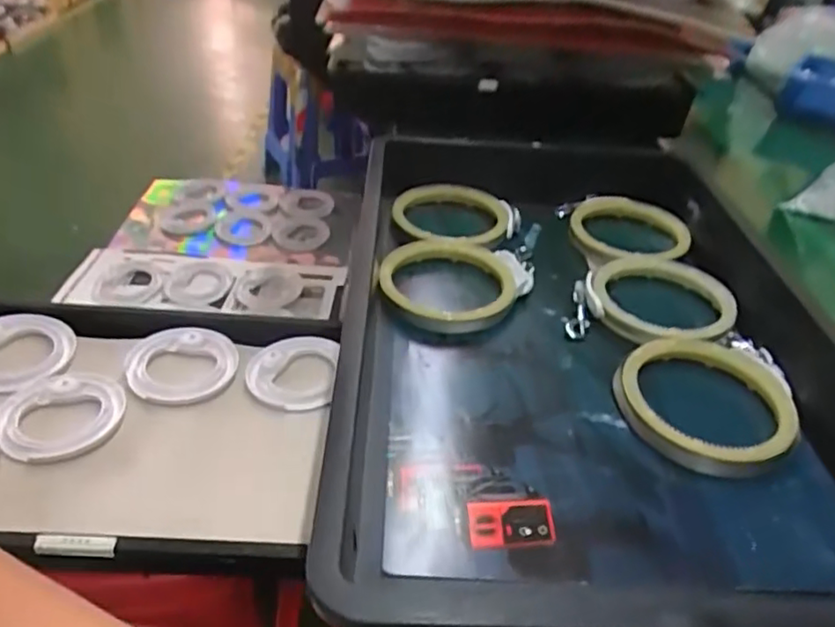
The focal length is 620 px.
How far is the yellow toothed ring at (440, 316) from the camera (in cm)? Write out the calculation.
Edge pixels: (379, 287), (516, 287)
Physical size: about 12.7 cm
Apparent size = 516 - 379 = 137 px
Distance from the camera = focal length * physical size / apparent size = 620 * 12.7 / 137 = 57.5 cm
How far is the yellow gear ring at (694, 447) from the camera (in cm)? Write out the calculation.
Edge pixels: (618, 407), (797, 408)
Physical size: about 13.5 cm
Apparent size = sqrt((797 - 618)^2 + (408 - 407)^2) = 179 px
Distance from the camera = focal length * physical size / apparent size = 620 * 13.5 / 179 = 46.8 cm
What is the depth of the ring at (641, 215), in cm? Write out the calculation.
Edge pixels: (569, 228), (688, 229)
Physical size: about 13.1 cm
Apparent size = sqrt((688 - 569)^2 + (229 - 228)^2) = 119 px
Distance from the camera = focal length * physical size / apparent size = 620 * 13.1 / 119 = 68.3 cm
